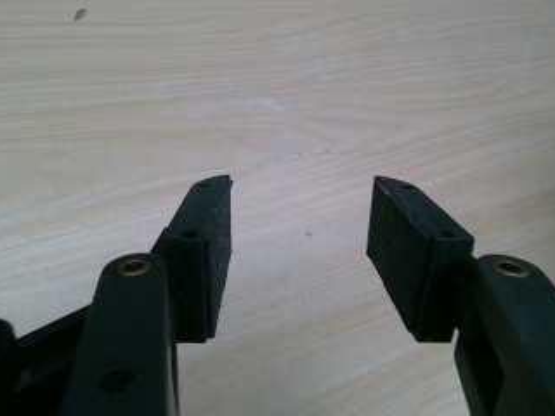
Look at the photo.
What's the z-distance of the point at (33, 156) from the camera? Round it. Spell it out.
=> eight inches
How far is the point at (80, 123) from me, looking through this camera? Round it. Spell it out.
=> eight inches
the depth at the point at (189, 18)? Round it. Spell it out.
=> eleven inches
Estimate how far from the lens the point at (295, 45) is. Round it. Spell it out.
=> eleven inches
Tell me which of the point at (313, 37) and the point at (35, 354) sits nearer to the lens.
=> the point at (35, 354)
How far is the point at (356, 181) from me, looking through this camera? Round it. Spell it out.
=> nine inches
